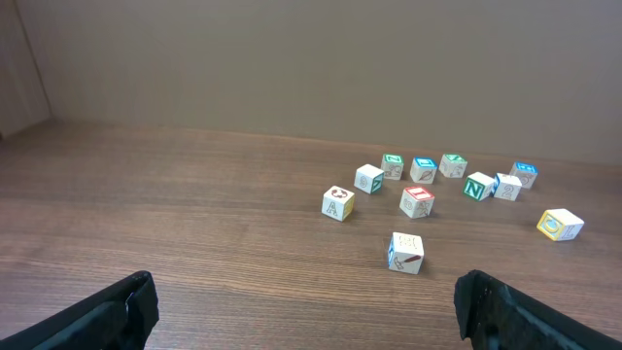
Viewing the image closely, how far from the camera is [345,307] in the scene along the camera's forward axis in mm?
291

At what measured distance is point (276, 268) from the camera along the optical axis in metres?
0.325

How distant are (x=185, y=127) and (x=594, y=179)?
2.591ft

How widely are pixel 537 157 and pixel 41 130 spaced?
0.964 m

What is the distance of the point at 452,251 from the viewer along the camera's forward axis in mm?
373

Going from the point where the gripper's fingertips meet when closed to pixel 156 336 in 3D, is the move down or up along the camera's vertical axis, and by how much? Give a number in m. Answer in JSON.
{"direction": "down", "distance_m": 0.094}

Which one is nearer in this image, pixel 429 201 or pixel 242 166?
pixel 429 201

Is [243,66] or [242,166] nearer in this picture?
[242,166]

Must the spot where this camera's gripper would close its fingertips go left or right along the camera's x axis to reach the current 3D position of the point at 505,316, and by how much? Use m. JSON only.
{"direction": "right", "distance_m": 0.049}

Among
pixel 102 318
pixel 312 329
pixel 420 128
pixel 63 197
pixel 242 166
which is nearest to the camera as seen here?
pixel 102 318

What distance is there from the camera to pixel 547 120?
0.610m

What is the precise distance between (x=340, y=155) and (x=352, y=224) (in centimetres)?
20.5

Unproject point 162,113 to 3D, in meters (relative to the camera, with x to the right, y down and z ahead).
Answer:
(-0.296, -0.123, 0.619)

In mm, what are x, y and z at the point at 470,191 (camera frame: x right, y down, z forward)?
(247, 24, 491)

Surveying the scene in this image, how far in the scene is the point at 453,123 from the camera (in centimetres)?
61.9

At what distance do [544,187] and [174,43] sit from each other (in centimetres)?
69.4

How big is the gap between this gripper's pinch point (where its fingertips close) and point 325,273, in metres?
0.240

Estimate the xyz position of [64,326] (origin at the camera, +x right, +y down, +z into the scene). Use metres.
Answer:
(-0.049, 0.030, 0.062)

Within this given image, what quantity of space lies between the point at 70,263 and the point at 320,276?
246mm

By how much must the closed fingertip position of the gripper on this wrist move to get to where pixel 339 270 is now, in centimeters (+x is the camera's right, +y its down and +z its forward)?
(2.9, 6.6, 23.5)

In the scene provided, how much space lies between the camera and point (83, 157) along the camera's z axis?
1.615 feet

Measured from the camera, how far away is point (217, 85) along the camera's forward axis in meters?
0.591

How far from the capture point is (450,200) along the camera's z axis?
0.474 metres

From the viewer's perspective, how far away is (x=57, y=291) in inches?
10.94

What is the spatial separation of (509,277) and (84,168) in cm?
58.1

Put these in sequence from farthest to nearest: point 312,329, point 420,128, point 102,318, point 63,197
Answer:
point 420,128
point 63,197
point 312,329
point 102,318

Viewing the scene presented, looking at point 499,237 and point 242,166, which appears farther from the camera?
point 242,166
